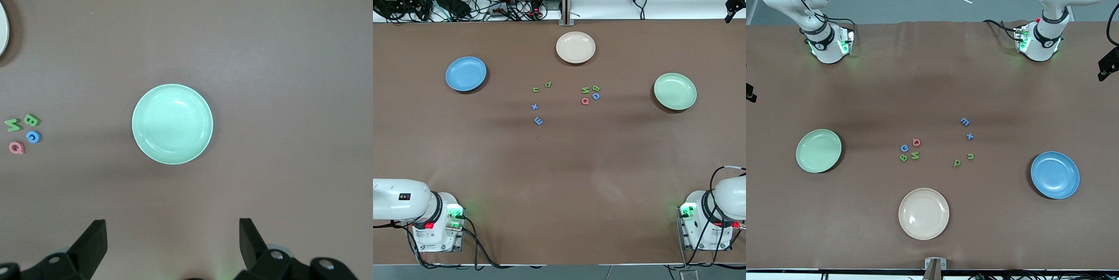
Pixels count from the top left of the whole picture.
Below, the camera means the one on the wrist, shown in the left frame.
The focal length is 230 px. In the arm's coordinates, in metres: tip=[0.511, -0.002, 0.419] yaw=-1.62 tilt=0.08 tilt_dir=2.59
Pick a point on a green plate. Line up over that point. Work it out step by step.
Green plate: pixel (173, 123)
Going straight down, the gripper lands at: (188, 133)
Gap right in the picture ≈ -0.040 m
Gap up in the picture ≈ 0.024 m
Picture right, in the arm's axes = (cos(yaw), sin(yaw)) = (cos(-1.62), sin(-1.62)) = (-0.049, -0.999)
Picture up, in the arm's axes = (-sin(yaw), cos(yaw)) = (0.999, -0.049)
Move = gap right × picture right + gap up × picture up = -0.040 × (-0.049, -0.999) + 0.024 × (0.999, -0.049) = (0.026, 0.039) m
Target = tip + move = (0.511, -0.002) + (0.026, 0.039) = (0.537, 0.037) m
Distance to move = √(0.026² + 0.039²) = 0.047 m
Lined up before the move (within 0.02 m)? 0.047 ≥ 0.02, so no
